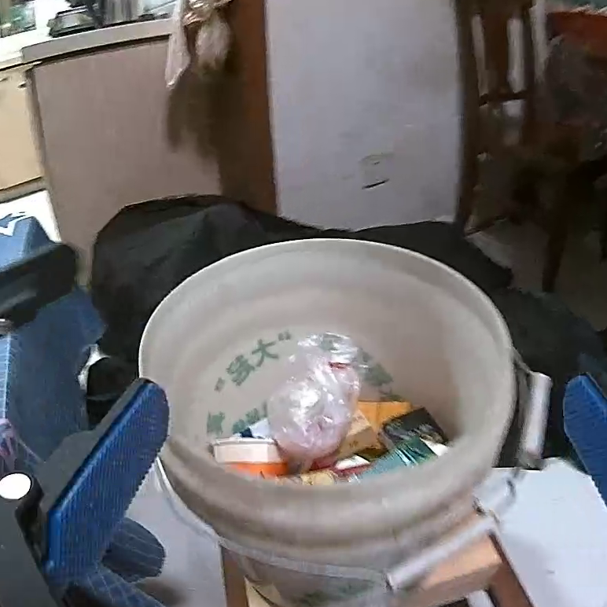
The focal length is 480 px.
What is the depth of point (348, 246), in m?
0.405
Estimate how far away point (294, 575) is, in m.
0.266
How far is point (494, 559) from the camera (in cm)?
39.3
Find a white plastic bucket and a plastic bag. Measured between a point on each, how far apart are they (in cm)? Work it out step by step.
White plastic bucket: at (426, 328), depth ≈ 39.2 cm
Plastic bag: at (313, 406), depth ≈ 35.2 cm
Offset across the image ≈ 10.5 cm
Depth offset = 39.2 - 35.2 = 4.0 cm
Total distance = sqrt(offset across the image^2 + depth offset^2) = sqrt(10.5^2 + 4.0^2) = 11.2 cm
